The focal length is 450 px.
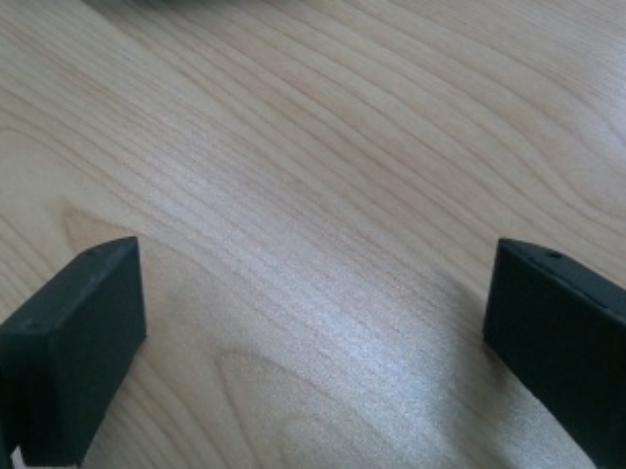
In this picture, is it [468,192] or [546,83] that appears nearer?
[468,192]

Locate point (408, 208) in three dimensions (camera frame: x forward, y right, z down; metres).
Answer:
(0.120, 0.025, -0.007)

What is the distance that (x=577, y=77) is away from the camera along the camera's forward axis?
0.492 ft

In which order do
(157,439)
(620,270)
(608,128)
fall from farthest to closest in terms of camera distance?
(608,128) → (620,270) → (157,439)

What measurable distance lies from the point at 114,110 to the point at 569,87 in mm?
142

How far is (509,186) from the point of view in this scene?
0.415ft

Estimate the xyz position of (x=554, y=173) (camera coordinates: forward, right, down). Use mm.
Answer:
(130, 67, -17)

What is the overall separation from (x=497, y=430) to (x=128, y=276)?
0.08m

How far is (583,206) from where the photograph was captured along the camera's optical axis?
125 mm

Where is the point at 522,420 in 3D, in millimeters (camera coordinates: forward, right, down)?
(96, 43, 39)

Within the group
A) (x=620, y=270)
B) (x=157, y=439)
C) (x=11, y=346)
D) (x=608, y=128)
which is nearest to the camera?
(x=11, y=346)

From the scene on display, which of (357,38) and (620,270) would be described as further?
(357,38)

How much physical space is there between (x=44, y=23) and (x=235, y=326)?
0.428 feet

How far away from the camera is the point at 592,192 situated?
0.13 metres

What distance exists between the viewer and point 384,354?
101 millimetres

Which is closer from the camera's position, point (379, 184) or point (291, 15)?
point (379, 184)

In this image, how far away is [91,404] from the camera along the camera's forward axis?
0.07 metres

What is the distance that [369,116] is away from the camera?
0.14m

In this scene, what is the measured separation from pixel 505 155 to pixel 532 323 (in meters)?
0.07

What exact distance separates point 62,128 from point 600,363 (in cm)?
13.8

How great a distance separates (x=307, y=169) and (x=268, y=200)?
0.01 metres

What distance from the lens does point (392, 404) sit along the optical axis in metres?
0.10

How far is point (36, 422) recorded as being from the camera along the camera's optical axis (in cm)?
5.7
